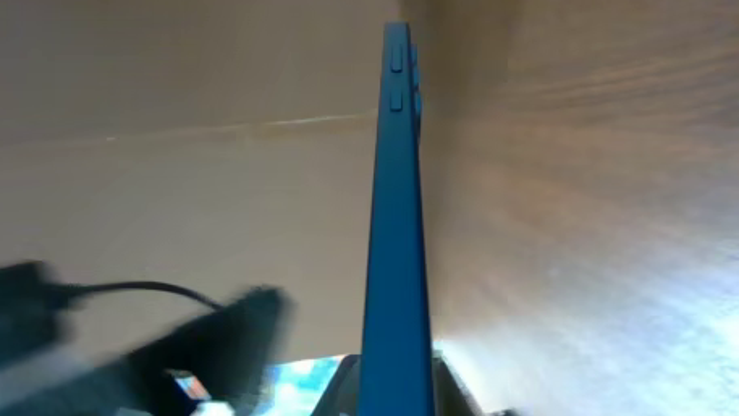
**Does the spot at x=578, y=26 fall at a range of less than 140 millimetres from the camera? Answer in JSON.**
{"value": false}

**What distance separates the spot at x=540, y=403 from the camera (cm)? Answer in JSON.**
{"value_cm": 48.3}

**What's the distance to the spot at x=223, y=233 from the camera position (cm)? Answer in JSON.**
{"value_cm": 85.7}

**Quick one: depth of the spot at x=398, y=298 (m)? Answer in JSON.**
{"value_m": 0.084}

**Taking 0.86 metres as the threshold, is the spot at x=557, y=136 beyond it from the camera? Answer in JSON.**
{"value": false}

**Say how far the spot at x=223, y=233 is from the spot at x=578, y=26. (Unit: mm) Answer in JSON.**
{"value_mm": 659}

